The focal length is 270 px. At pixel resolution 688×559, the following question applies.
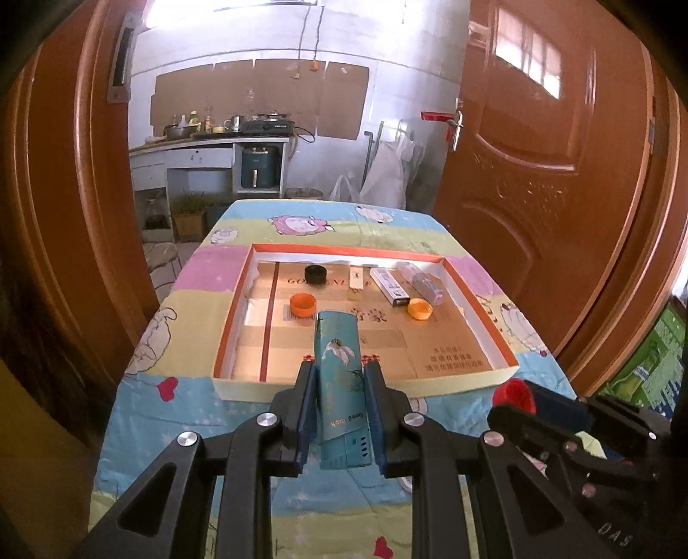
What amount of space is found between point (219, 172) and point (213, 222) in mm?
385

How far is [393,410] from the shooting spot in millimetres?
86

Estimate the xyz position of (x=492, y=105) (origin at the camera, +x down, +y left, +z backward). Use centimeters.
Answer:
(-67.7, -52.3, -61.3)

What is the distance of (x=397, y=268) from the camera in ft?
1.320

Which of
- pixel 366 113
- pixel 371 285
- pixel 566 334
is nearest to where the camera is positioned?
pixel 371 285

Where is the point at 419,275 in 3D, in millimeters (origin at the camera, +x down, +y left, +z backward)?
(-36, -111, -367)

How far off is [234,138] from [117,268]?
4.929 ft

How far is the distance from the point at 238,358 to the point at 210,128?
2.120m

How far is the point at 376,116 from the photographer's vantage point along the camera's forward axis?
1712 mm

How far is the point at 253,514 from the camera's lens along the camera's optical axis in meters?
0.042

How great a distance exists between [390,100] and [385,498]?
2.308 m

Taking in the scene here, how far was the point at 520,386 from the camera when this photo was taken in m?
0.120

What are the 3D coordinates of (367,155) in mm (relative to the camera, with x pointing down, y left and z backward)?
(-1152, -198, -1858)

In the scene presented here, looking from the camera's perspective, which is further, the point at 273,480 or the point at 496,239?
the point at 496,239

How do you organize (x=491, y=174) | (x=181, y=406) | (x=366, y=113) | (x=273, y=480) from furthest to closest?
(x=366, y=113) → (x=491, y=174) → (x=181, y=406) → (x=273, y=480)

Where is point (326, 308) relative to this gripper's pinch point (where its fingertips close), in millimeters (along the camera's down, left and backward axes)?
(-25, 18, -177)

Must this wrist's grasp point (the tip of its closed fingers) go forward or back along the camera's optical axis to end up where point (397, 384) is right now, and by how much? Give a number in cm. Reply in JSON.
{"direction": "forward", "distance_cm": 7.6}

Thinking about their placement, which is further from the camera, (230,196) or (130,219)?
(230,196)

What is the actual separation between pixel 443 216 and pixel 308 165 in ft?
4.215

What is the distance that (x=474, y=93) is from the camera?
678 mm

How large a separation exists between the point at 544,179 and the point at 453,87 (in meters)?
1.876

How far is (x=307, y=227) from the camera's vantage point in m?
0.497

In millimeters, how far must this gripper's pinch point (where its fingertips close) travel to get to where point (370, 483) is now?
110

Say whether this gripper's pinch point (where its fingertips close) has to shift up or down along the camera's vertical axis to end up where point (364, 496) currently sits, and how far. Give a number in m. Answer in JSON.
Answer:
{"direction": "down", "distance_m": 0.109}

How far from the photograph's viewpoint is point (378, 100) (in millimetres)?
1626

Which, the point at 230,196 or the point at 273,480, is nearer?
the point at 273,480

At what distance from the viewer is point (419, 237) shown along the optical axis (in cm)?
53.9
